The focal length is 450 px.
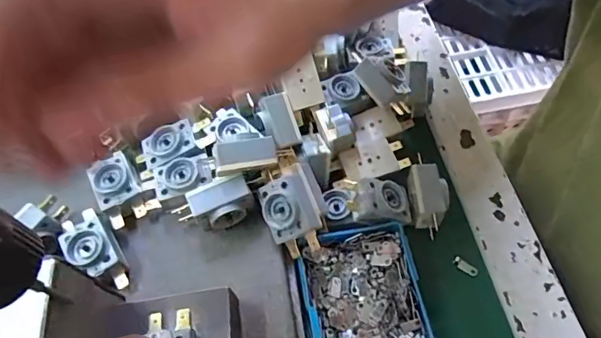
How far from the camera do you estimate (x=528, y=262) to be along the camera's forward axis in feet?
0.97

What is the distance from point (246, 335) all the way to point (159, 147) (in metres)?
0.14

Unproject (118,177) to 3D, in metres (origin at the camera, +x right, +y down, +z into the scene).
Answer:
(-0.120, 0.006, 0.298)

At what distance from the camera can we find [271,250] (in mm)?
282

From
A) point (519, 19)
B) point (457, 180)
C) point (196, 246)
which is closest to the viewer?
point (196, 246)

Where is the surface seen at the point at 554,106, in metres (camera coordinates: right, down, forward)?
(0.198, -0.049, 0.352)

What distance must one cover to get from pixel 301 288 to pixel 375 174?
0.317 ft

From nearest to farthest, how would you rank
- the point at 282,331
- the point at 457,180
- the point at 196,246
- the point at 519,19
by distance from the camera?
the point at 282,331, the point at 196,246, the point at 457,180, the point at 519,19

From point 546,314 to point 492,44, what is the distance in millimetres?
484

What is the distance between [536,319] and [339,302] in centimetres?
12.0

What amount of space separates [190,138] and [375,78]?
0.461ft

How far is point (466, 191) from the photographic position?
32.8 centimetres

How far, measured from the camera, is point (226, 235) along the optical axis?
0.956ft

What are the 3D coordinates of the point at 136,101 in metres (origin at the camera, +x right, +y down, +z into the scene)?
(-0.050, -0.020, 0.137)

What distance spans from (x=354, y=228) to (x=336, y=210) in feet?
0.07

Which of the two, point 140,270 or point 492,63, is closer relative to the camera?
point 140,270

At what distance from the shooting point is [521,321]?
278 mm

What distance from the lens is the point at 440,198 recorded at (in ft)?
0.98

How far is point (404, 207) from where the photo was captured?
0.30 meters

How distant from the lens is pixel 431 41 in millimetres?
405

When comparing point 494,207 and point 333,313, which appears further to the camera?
point 494,207

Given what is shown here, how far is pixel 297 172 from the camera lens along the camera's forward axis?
0.942ft
